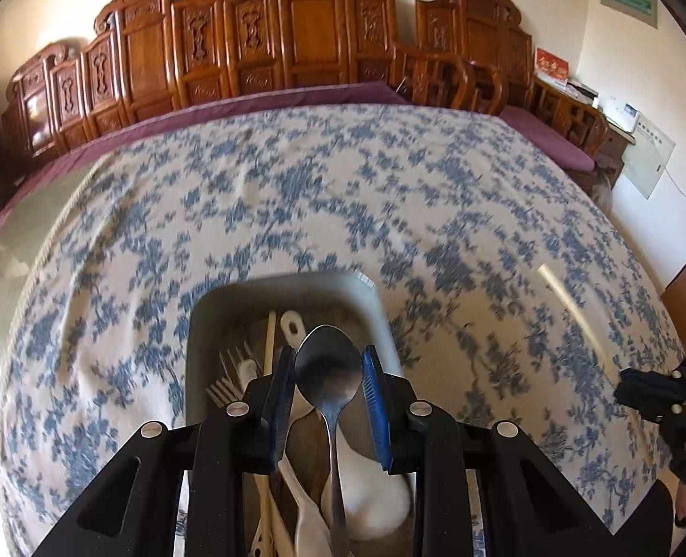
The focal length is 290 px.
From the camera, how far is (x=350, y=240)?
287 mm

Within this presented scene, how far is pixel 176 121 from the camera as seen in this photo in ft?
2.692

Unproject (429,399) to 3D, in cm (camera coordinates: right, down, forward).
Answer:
(6.4, 8.8, 19.3)

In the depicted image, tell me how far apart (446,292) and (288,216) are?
17.9cm

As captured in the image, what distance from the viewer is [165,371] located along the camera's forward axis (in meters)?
0.190

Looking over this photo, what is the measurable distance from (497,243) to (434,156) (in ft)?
0.633

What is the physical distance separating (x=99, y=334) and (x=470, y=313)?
353mm

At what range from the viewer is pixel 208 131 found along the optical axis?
0.463m

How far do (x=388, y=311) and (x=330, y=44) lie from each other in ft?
3.863

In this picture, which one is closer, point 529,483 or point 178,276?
point 529,483

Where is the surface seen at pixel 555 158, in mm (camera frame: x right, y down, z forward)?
(768, -430, 765)

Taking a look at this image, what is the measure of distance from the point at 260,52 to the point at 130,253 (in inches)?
41.61

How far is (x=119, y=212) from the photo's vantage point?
311 mm

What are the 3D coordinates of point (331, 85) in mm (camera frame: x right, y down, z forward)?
(-37, -803, 1011)

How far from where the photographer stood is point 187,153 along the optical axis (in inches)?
16.04

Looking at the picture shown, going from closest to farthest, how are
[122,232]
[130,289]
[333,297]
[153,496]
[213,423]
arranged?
[153,496] → [213,423] → [333,297] → [130,289] → [122,232]

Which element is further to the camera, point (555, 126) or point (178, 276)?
point (555, 126)

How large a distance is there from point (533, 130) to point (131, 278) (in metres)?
1.304

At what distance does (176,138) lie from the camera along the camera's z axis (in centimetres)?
45.5

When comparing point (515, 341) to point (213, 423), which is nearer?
point (213, 423)

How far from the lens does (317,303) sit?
21.3 centimetres

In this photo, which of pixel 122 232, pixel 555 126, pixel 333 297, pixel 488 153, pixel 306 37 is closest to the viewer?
pixel 333 297

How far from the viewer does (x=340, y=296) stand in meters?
0.210
